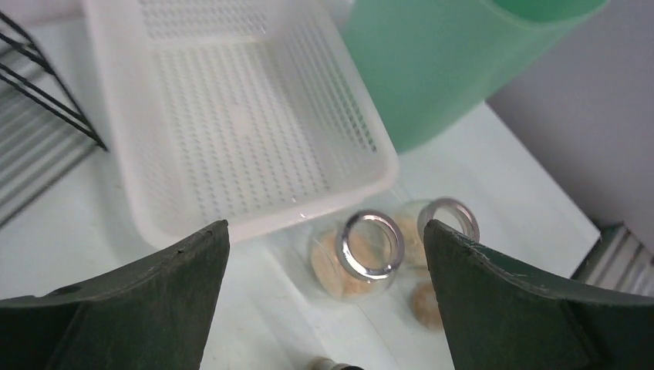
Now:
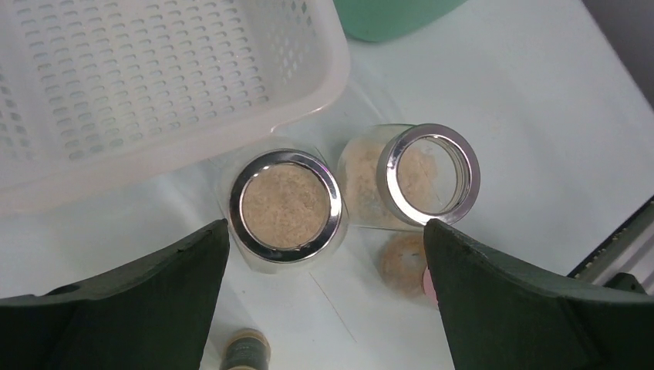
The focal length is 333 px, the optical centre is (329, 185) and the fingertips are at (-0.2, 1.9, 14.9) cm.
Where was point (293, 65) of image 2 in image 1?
[353, 166]
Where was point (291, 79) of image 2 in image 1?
[349, 174]
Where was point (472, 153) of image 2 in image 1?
[473, 217]
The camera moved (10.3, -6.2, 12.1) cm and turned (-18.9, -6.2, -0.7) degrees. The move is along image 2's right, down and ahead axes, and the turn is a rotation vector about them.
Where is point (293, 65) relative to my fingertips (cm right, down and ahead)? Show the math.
Same point in image 1: (353, 166)
Lens distortion: small
Corrected for the turn = (353, 166) rotated by (18.9, 6.2, 0.7) degrees = (394, 49)
Shift in x = 394 - 293 = 101 px
Pixels from centre = 394 - 329 = 65 px
Depth = (focal length * move right - pixels from centre * move ahead) / shift = (333 * 10.3 - 65 * 12.1) / 101 = (3429.9 - 786.5) / 101 = 2643.4 / 101 = 26.2 cm
Right of the camera = (x - centre x) * depth / focal length = (293 - 329) * 26.2 / 333 = -2.8 cm
Down from the camera = (y - centre y) * depth / focal length = (65 - 185) * 26.2 / 333 = -9.4 cm
Offset = (right, down, depth) - fingertips = (-2.8, -9.4, 26.2) - (-0.2, 1.9, 14.9) = (-2.6, -11.3, 11.3) cm
Between the fingers? no
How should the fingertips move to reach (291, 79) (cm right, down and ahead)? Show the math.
Same point in image 1: (349, 174)
Lens distortion: small
Corrected for the turn = (349, 174) rotated by (18.9, 6.2, 0.7) degrees = (389, 58)
Shift in x = 389 - 291 = 98 px
Pixels from centre = 389 - 329 = 60 px
Depth = (focal length * move right - pixels from centre * move ahead) / shift = (333 * 10.3 - 60 * 12.1) / 98 = (3429.9 - 726) / 98 = 2703.9 / 98 = 27.6 cm
Right of the camera = (x - centre x) * depth / focal length = (291 - 329) * 27.6 / 333 = -3.1 cm
Down from the camera = (y - centre y) * depth / focal length = (79 - 185) * 27.6 / 333 = -8.8 cm
Offset = (right, down, depth) - fingertips = (-3.1, -8.8, 27.6) - (-0.2, 1.9, 14.9) = (-2.9, -10.7, 12.7) cm
Between the fingers? no
